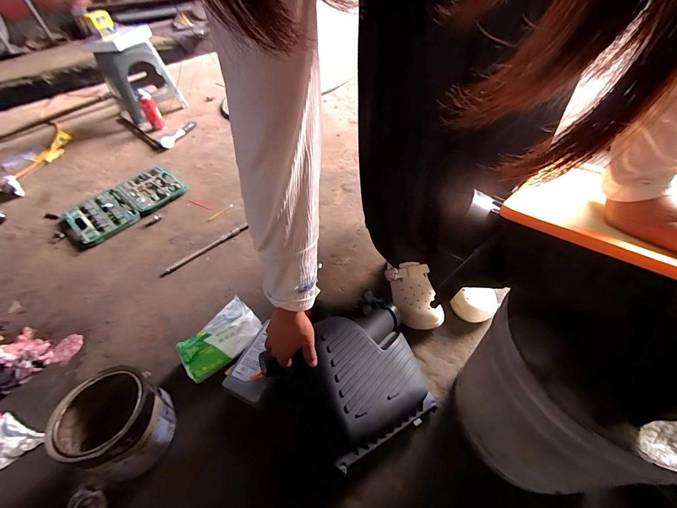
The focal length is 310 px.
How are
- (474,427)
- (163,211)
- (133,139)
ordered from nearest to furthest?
(474,427) < (163,211) < (133,139)

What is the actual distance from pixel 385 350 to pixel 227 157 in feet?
3.651

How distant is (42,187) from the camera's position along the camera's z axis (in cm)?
129.4

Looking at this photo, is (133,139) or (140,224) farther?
(133,139)

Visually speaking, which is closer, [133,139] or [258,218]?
[258,218]

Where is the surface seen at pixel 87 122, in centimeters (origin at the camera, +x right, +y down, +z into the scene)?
(-136.2, -71.2, 167.4)

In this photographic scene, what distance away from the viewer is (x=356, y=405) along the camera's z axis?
51.8 centimetres

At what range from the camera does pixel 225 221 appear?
42.18 inches

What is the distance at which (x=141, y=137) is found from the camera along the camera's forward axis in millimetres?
1533

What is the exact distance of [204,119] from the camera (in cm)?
156.7

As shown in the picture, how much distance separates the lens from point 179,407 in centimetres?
67.9

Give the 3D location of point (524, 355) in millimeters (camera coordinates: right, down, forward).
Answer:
(218, 119, 362)

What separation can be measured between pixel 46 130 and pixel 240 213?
1.485m

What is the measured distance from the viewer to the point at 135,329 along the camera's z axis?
832mm

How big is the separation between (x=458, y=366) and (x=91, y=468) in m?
0.718

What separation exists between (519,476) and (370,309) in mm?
364

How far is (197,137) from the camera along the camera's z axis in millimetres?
1465

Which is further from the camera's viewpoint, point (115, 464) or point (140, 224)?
point (140, 224)

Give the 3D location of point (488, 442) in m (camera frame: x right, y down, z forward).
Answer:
(0.249, 0.312, 0.512)

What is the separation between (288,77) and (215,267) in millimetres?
801

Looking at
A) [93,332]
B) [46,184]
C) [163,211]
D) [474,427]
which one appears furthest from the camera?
[46,184]

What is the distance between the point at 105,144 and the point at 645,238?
1.973 m

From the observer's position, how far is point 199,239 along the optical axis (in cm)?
103.2
